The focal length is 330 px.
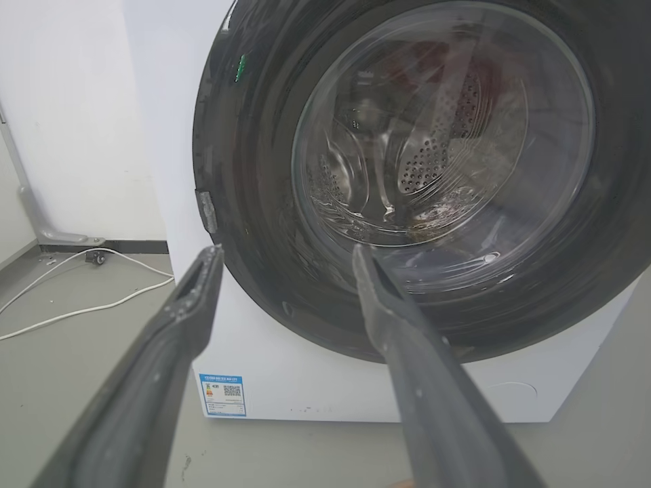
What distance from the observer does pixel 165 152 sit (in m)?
0.330

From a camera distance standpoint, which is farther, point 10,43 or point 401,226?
point 10,43

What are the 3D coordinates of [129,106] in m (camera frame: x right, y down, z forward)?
(-0.507, -0.359, 0.804)

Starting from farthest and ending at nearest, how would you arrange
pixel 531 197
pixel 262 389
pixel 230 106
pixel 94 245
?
pixel 94 245
pixel 262 389
pixel 531 197
pixel 230 106

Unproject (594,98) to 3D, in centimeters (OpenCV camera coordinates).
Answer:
(24.7, -13.4, 31.0)

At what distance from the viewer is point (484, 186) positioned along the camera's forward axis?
1.376 feet

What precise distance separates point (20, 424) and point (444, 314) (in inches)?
30.49

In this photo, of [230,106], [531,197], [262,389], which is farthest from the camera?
[262,389]

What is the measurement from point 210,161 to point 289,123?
0.284 feet

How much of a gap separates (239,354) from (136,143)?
693 millimetres

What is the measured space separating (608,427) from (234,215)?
2.507ft

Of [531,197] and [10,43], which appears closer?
[531,197]

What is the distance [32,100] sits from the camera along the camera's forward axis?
30.66 inches

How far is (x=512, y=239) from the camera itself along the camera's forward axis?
15.98 inches

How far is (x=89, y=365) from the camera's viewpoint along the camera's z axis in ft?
2.256

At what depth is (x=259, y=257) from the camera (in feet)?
1.223

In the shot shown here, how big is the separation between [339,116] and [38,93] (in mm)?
894

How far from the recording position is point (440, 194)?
0.433m

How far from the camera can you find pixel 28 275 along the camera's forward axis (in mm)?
948

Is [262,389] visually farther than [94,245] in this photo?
No

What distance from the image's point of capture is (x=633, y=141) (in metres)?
0.318

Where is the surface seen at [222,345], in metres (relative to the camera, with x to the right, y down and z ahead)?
(-0.150, 0.148, 0.479)

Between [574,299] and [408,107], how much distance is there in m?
0.288
